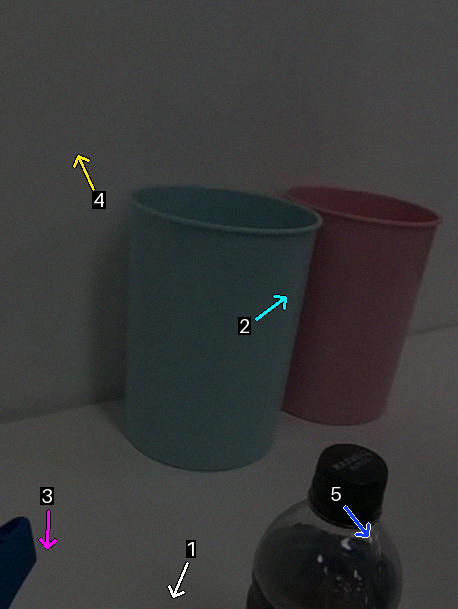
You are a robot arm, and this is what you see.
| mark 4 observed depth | 524 millimetres. |
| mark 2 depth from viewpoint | 488 millimetres. |
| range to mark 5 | 243 millimetres. |
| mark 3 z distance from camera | 422 millimetres. |
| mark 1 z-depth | 388 millimetres. |
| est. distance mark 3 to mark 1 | 102 millimetres. |
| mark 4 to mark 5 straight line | 403 millimetres. |
